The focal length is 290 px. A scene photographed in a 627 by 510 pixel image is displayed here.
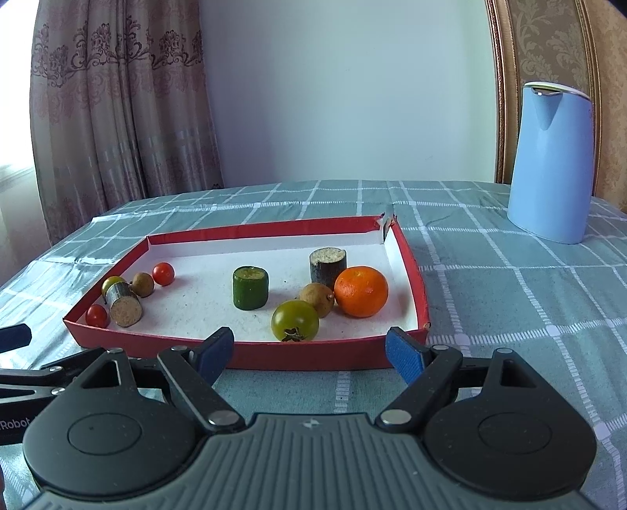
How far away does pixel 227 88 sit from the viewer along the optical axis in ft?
3.71

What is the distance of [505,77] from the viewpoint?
0.61 m

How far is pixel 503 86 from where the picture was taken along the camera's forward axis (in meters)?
0.63

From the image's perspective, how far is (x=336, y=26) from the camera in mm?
839

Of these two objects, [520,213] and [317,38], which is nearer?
[520,213]

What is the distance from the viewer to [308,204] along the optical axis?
19.36 inches

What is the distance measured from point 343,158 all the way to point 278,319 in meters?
1.01

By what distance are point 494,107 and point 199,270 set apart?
1020 mm

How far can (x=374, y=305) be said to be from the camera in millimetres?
222

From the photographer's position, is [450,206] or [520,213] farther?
[450,206]

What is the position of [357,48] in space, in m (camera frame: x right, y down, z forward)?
(0.178, -0.780, 0.858)

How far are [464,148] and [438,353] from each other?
1.03m

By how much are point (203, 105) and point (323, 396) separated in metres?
1.40

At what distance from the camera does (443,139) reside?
0.90m

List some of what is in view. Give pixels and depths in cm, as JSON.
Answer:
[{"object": "light blue kettle", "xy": [551, 164], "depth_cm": 28.5}, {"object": "green tomato", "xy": [295, 320], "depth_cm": 19.9}, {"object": "checked teal tablecloth", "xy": [510, 282], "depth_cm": 24.6}, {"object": "longan", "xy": [318, 298], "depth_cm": 22.5}, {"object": "shallow red box", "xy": [251, 355], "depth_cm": 17.9}]

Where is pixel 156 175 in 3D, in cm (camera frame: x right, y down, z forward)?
(-59.7, -33.7, 99.6)

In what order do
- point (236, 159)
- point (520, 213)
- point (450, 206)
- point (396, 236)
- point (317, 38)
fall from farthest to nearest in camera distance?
point (236, 159)
point (317, 38)
point (450, 206)
point (520, 213)
point (396, 236)

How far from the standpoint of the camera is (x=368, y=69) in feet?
2.91
